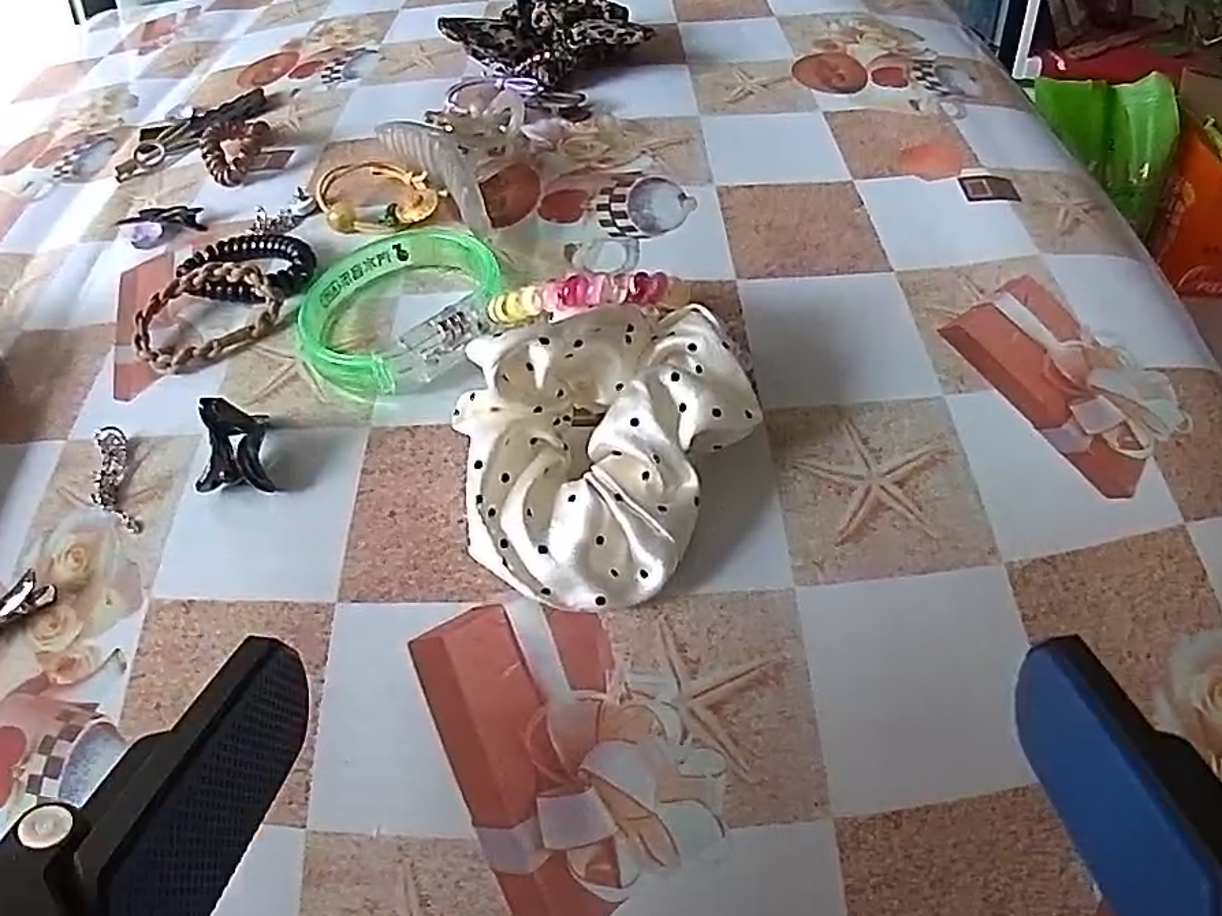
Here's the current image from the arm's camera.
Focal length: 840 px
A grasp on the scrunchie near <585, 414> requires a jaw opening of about 8 centimetres.
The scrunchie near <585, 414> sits 24 centimetres from the camera.
